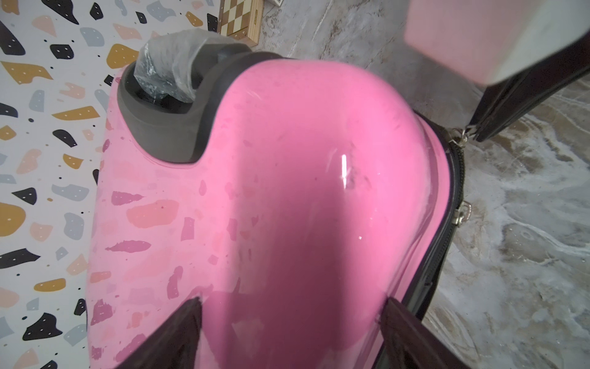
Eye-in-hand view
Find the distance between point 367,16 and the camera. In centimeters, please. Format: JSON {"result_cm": 28.5}
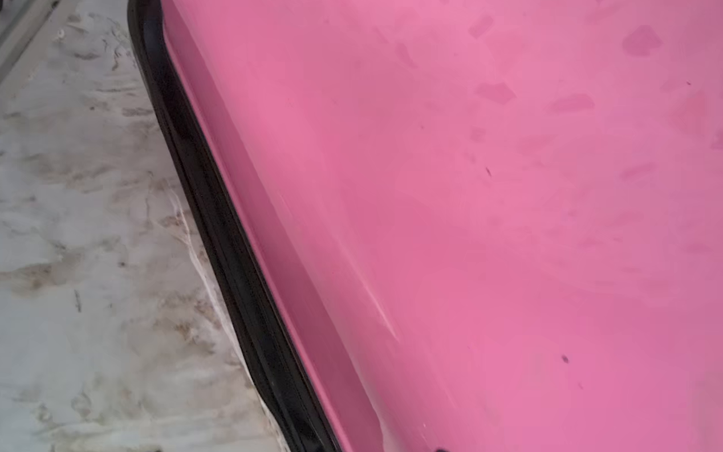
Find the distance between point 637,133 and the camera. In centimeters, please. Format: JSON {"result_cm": 18.2}
